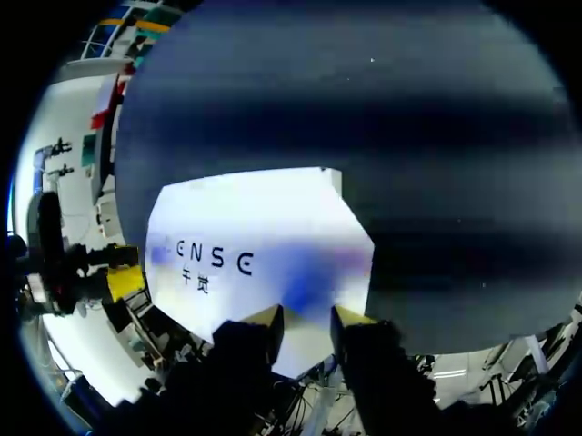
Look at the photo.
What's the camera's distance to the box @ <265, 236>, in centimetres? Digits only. 13.1
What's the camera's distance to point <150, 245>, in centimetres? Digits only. 18.8
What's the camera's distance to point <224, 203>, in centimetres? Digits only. 14.5
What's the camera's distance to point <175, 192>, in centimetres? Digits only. 17.4
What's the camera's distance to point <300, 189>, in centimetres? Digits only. 12.1
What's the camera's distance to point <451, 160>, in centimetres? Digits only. 10.6
